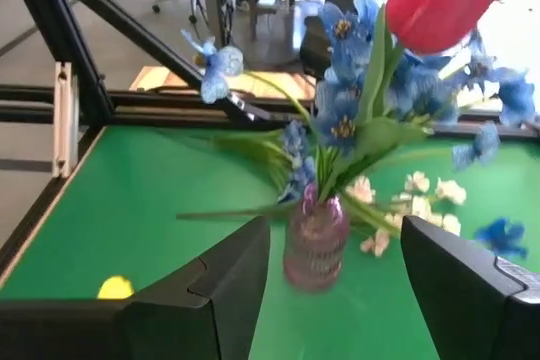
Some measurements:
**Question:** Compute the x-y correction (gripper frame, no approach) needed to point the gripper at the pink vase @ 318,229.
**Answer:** Move 7 millimetres left and 89 millimetres down.

